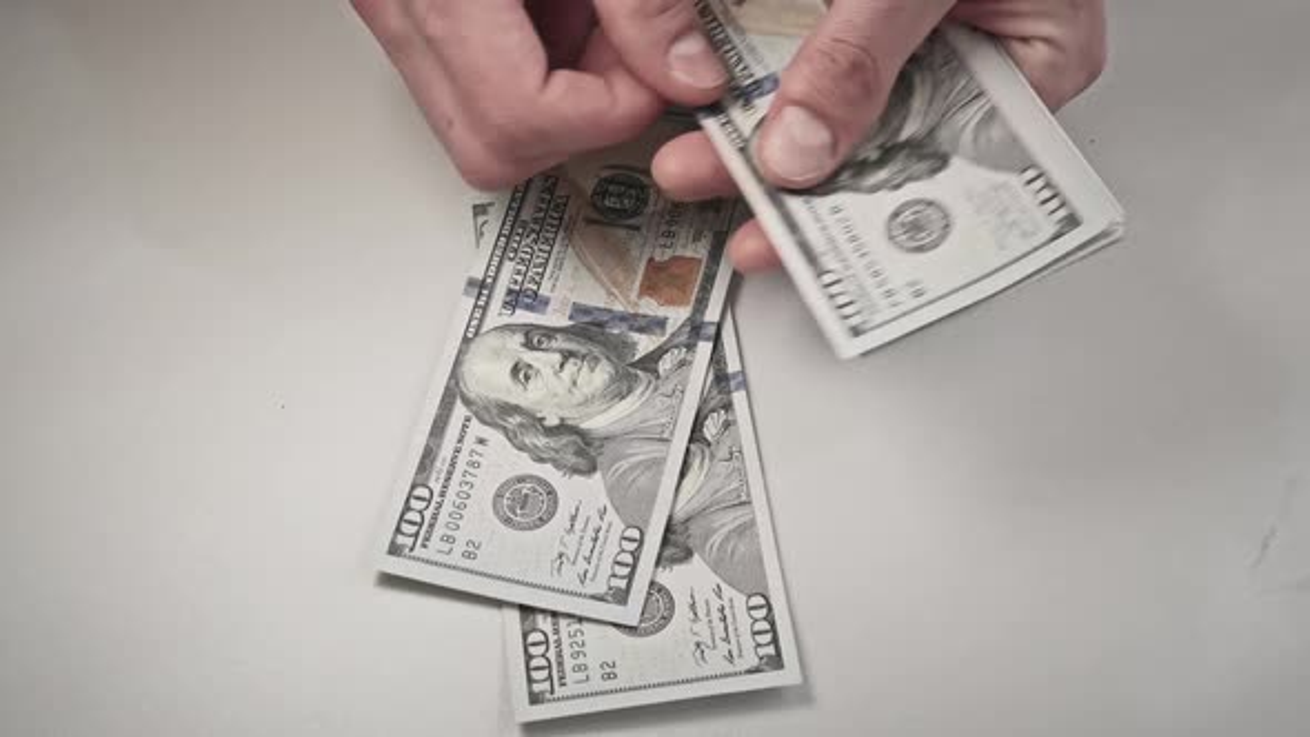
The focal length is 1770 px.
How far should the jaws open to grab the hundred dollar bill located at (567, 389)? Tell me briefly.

6.6 centimeters

